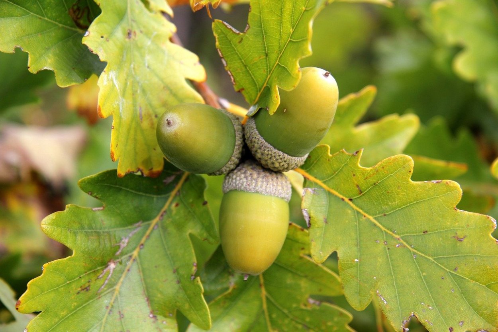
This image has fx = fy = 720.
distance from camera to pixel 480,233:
17.2 cm
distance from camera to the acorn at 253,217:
17.6 cm
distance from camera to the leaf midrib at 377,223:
17.9 cm
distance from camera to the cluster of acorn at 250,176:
18.2 cm
